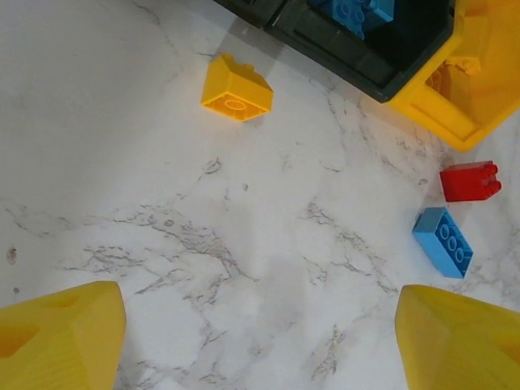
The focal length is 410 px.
> Suppose the shorter blue lego at column 436, row 231 moved straight down the image without any sideways drift. Would it end up in the left half of the frame?
no
> To touch the red lego at column 472, row 182 and then the yellow lego at column 235, row 91, should the gripper travel to the right or left?
left
> With only rightward moves allowed in the camera's view, which of the shorter blue lego at column 436, row 231 or the yellow lego at column 235, row 91 should be moved to close the gap between them?
the yellow lego
> Which of the yellow lego at column 235, row 91 or the shorter blue lego at column 436, row 231 sits with a smaller gap to the image's upper border?
the yellow lego
